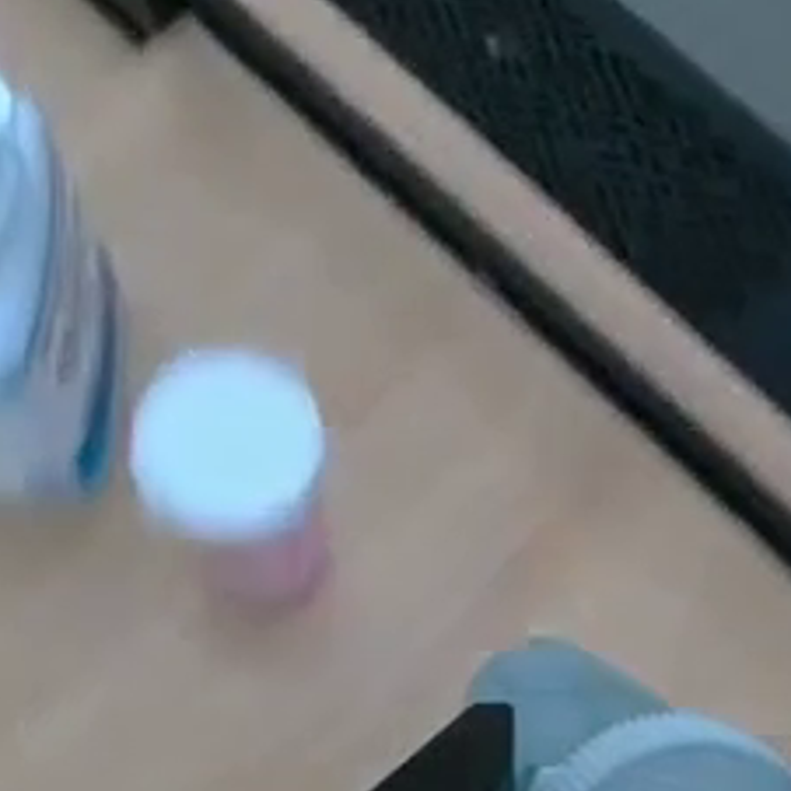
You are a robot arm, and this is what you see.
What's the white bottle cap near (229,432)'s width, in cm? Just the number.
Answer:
3
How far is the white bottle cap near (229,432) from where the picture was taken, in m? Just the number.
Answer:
0.16
